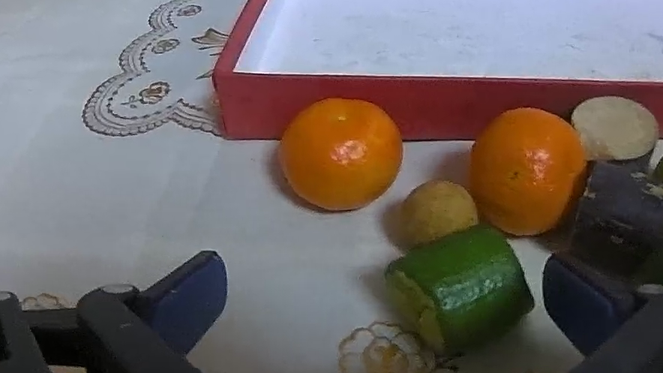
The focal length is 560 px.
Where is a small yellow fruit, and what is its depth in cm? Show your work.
Position in the image: (441, 208)
Edge pixels: (400, 223), (470, 196)
Apparent span = √((470 - 400)² + (223 - 196)²) = 75 px
Real span ≈ 2.5 cm
Distance = focal length · real span / apparent span = 560 · 2.5 / 75 = 18.7 cm
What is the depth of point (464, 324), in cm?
14.4
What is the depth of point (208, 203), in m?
0.212
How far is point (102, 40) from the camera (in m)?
0.336
